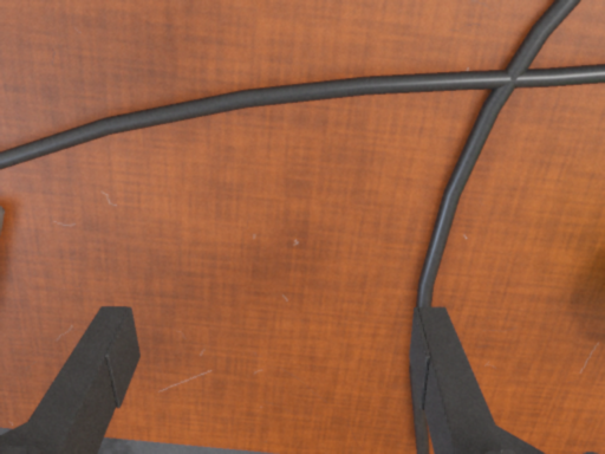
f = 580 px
Prompt: Give the depth of pixel (109, 273) relative to the camera. In inches, please.
Response: about 9.4 in

Prompt: From this vantage point, how far off is pixel (592, 151) in inches?
Response: about 8.2 in

Prompt: Which is nearer to the camera, would you say: pixel (186, 304) or pixel (464, 180)?
Response: pixel (464, 180)

Prompt: please estimate depth for pixel (429, 226)
In inches, please.
Response: about 8.8 in

Prompt: Camera distance of pixel (412, 111) in inches?
Response: about 8.0 in

Prompt: depth from camera for pixel (272, 137)
In inches, please.
Response: about 8.2 in

Prompt: What distance is there between pixel (272, 137) and pixel (109, 273) in inches?
Response: about 3.6 in

